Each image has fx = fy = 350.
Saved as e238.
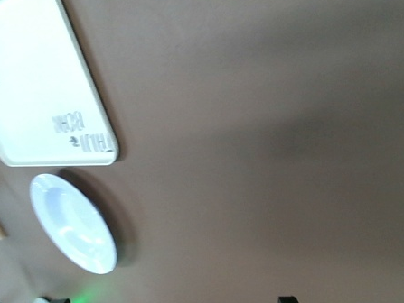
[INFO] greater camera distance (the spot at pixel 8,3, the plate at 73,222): The plate at 73,222
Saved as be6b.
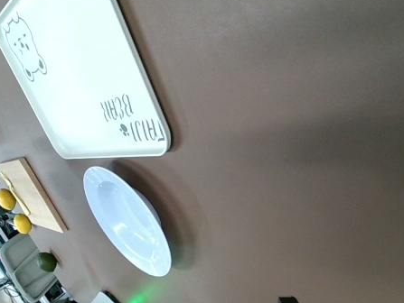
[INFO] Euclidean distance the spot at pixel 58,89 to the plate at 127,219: 25.2 cm
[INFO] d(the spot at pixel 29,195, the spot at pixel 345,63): 101.9 cm
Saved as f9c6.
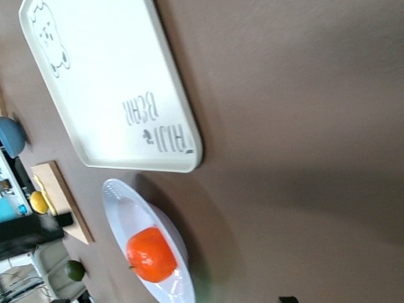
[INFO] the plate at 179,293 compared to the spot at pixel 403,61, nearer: The spot at pixel 403,61
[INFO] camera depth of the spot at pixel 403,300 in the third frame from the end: 35.2 cm
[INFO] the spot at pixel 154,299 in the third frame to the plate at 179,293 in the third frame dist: 23.2 cm
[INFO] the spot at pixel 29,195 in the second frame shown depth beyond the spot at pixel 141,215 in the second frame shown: 45.2 cm
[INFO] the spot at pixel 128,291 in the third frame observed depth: 84.2 cm
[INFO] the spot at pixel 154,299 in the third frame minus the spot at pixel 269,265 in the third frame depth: 35.4 cm
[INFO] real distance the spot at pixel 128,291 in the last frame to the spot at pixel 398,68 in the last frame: 82.3 cm
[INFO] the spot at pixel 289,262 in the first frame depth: 41.8 cm
